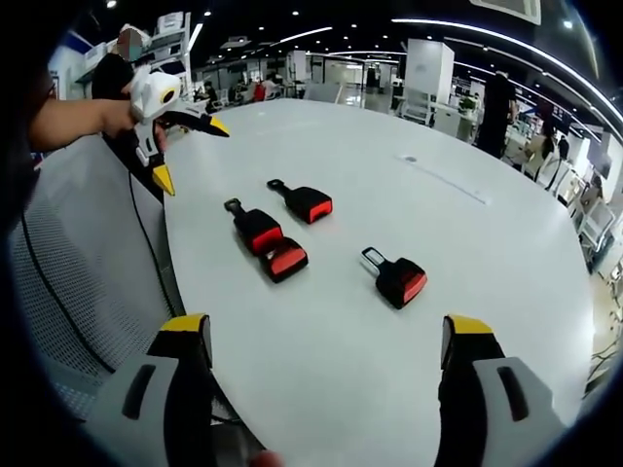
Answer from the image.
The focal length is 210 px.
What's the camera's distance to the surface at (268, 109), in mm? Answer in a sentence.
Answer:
In camera coordinates, the surface at (268, 109) has a depth of 1210 mm.
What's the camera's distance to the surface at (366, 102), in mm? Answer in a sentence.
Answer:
In camera coordinates, the surface at (366, 102) has a depth of 4231 mm.
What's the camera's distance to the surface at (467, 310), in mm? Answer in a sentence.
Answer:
In camera coordinates, the surface at (467, 310) has a depth of 214 mm.
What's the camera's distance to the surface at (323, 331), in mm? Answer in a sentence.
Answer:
In camera coordinates, the surface at (323, 331) has a depth of 208 mm.
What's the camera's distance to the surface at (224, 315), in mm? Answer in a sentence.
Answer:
In camera coordinates, the surface at (224, 315) has a depth of 215 mm.
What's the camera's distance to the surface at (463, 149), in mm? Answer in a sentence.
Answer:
In camera coordinates, the surface at (463, 149) has a depth of 818 mm.
